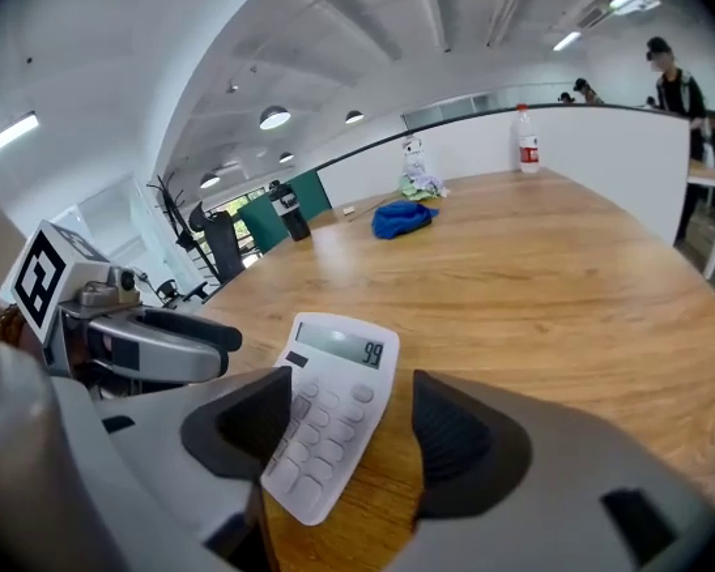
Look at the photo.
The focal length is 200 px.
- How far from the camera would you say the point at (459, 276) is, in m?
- Roughly 0.230 m.
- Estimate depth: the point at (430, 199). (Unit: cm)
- Roughly 51.2 cm.
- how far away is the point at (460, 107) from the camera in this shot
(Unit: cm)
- Roughly 351.0 cm.
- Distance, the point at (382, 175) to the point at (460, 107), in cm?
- Roughly 541.9 cm.
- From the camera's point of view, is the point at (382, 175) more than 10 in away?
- Yes.
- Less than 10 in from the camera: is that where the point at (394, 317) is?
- Yes.
